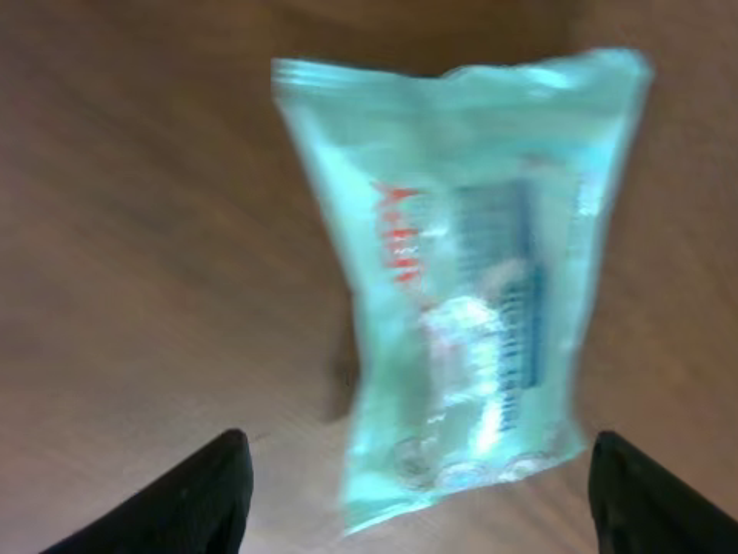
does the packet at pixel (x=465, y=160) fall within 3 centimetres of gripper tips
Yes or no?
No.
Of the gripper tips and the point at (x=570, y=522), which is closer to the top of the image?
The gripper tips.
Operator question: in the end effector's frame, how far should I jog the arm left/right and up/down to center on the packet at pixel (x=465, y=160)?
Right by 1.1 centimetres, then up by 4.9 centimetres.
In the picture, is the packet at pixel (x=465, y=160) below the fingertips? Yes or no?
No.
